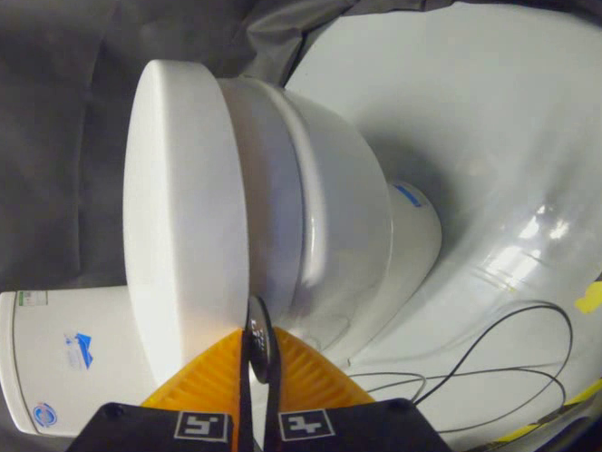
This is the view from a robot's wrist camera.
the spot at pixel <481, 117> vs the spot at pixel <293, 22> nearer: The spot at pixel <481, 117>.
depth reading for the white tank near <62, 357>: 33.9 centimeters.
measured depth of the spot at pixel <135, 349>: 42.8 centimeters.
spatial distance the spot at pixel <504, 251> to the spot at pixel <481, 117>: 17.9 centimeters.
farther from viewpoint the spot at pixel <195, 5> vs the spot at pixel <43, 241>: The spot at pixel <43, 241>.
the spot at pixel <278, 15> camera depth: 55.4 centimeters.
